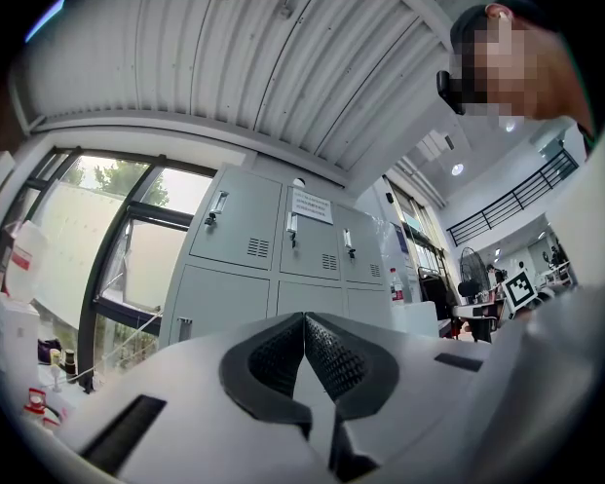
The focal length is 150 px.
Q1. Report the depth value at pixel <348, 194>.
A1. Roughly 181.5 cm

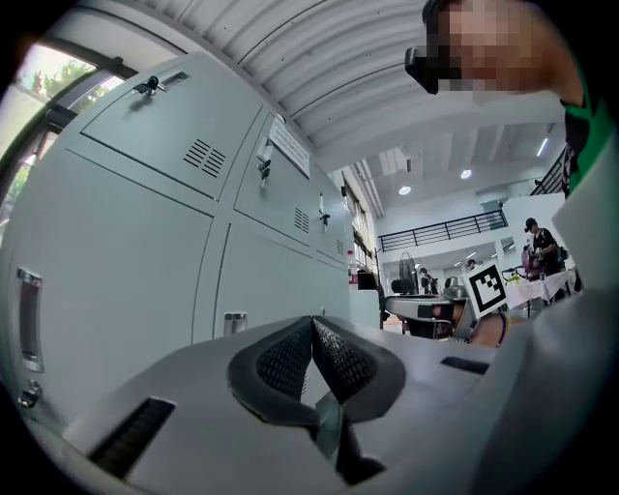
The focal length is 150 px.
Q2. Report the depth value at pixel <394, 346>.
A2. Roughly 6.2 cm

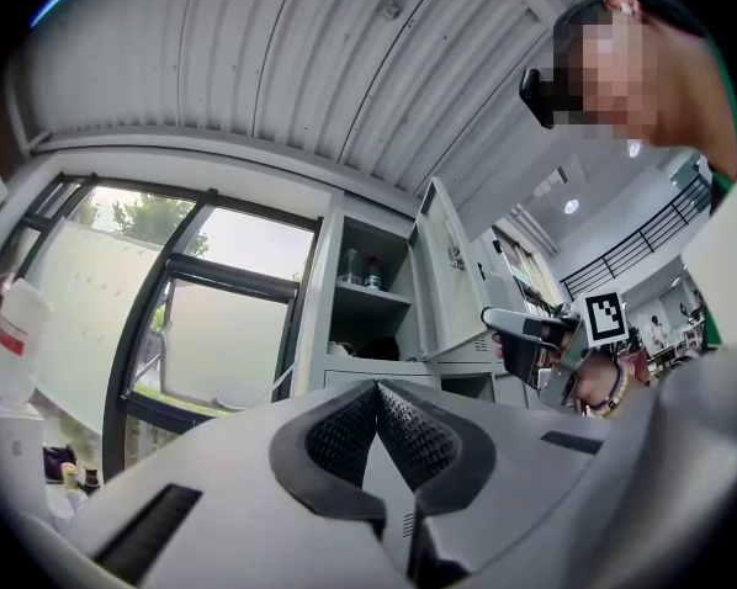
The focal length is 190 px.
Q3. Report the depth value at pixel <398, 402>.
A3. Roughly 8.7 cm

